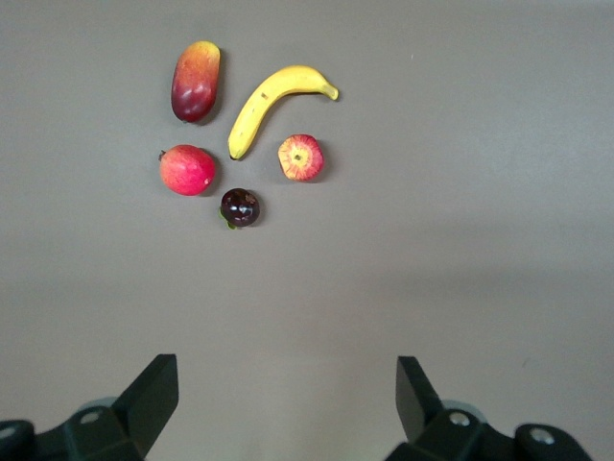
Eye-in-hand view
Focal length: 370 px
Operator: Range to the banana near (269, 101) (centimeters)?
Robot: Depth: 55.5 centimeters.
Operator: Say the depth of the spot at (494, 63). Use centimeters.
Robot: That's 55.8 centimeters.
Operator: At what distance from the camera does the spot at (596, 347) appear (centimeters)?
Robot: Somewhere near 59.9 centimeters.
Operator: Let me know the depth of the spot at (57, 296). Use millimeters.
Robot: Looks like 654 millimeters.
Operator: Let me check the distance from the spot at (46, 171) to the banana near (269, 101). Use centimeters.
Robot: That's roughly 40.3 centimeters.
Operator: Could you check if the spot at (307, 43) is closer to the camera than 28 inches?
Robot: yep
